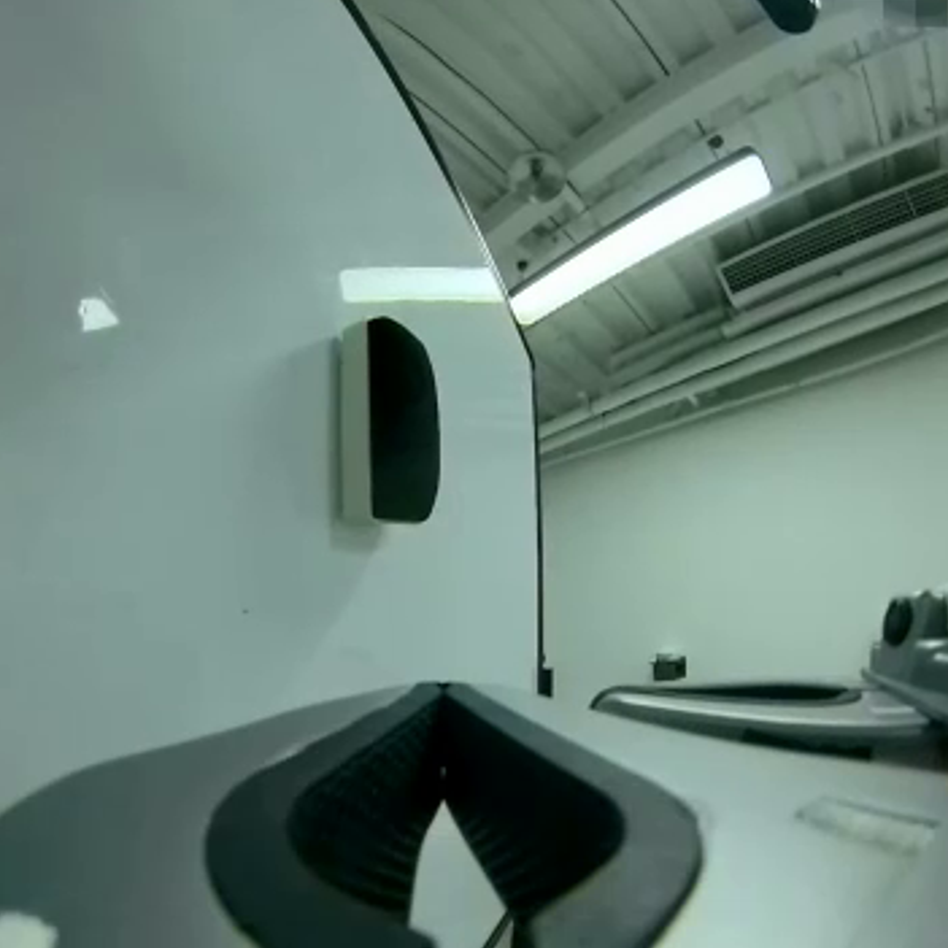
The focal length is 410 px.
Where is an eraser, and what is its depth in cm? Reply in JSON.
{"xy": [395, 422], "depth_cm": 22.1}
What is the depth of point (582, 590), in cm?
219.3
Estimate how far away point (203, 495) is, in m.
0.130
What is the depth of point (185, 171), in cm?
11.8
